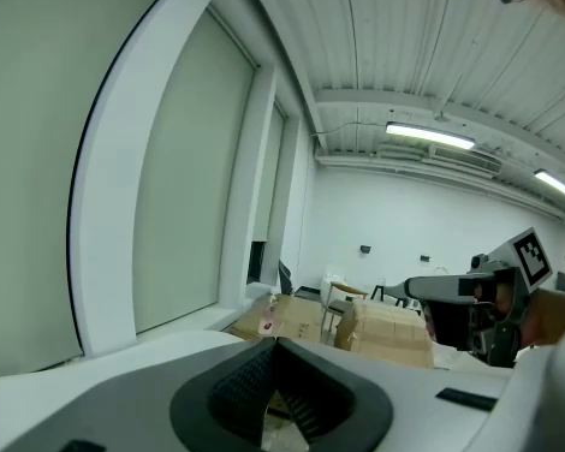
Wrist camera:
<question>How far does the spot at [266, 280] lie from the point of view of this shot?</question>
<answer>The camera is 2.330 m from the spot at [266, 280].</answer>
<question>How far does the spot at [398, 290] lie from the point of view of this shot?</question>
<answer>The camera is 1.988 m from the spot at [398, 290].</answer>
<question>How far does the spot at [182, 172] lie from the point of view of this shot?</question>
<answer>The camera is 1.020 m from the spot at [182, 172].</answer>
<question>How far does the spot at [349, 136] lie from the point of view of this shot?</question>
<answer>The camera is 3.155 m from the spot at [349, 136].</answer>
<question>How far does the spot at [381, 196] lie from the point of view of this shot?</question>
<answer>The camera is 3.403 m from the spot at [381, 196].</answer>
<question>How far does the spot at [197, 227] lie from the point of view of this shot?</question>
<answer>The camera is 1.197 m from the spot at [197, 227].</answer>
